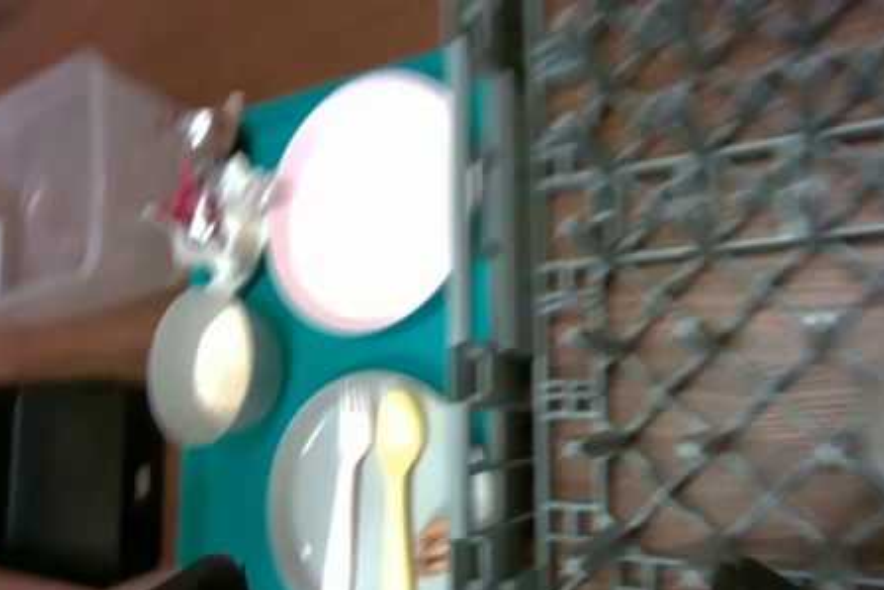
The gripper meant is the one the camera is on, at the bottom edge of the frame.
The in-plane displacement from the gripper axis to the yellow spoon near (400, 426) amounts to 5.4 cm to the left and 15.6 cm down.
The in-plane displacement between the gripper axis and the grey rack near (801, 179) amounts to 16.7 cm to the right and 1.6 cm up.
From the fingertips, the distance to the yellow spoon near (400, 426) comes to 34.7 cm.
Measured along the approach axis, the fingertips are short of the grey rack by 26.8 cm.
